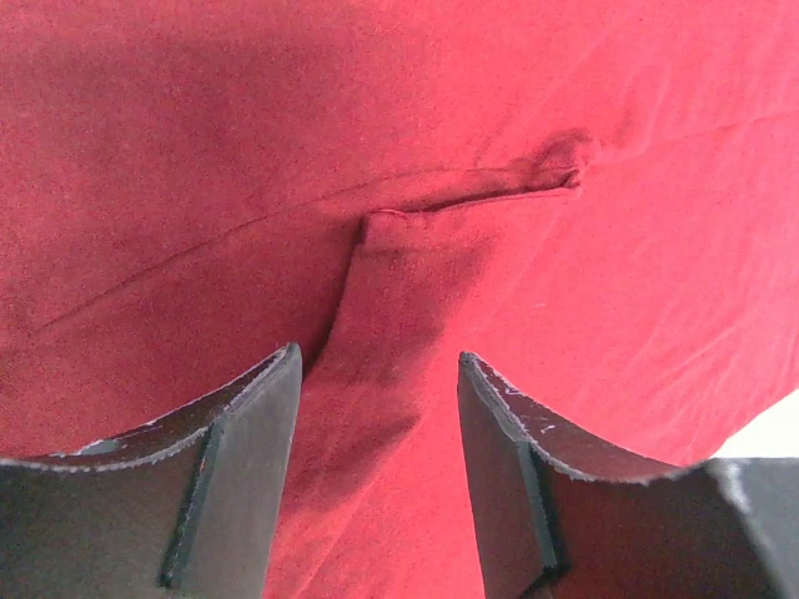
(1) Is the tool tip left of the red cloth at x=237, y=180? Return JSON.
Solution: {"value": false}
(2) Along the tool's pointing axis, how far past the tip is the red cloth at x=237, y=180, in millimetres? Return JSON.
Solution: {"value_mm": 37}
